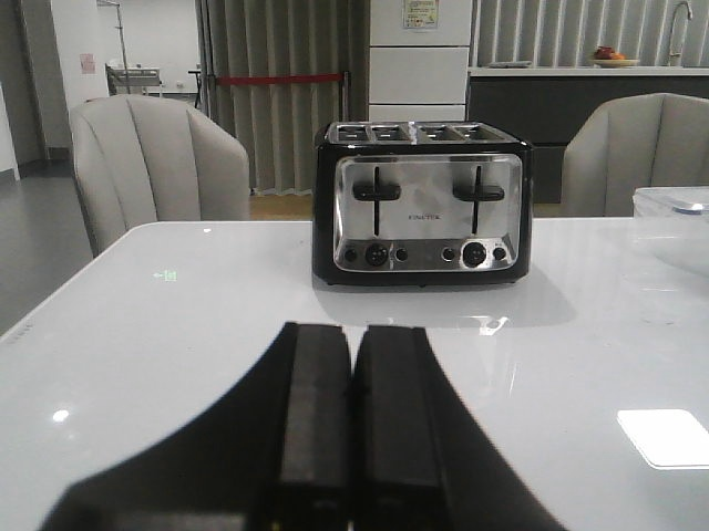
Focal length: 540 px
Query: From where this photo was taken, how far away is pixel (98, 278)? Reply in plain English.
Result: The estimated depth of pixel (98, 278) from the camera is 28.0 inches.
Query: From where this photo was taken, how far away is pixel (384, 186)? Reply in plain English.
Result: The estimated depth of pixel (384, 186) from the camera is 24.5 inches.
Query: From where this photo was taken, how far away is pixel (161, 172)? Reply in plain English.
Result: The estimated depth of pixel (161, 172) from the camera is 61.8 inches.
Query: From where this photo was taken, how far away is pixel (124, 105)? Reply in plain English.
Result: The estimated depth of pixel (124, 105) from the camera is 59.5 inches.
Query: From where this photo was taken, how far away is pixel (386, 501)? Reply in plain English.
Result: The estimated depth of pixel (386, 501) from the camera is 2.7 inches.
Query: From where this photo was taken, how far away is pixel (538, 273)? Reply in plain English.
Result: The estimated depth of pixel (538, 273) from the camera is 28.2 inches.
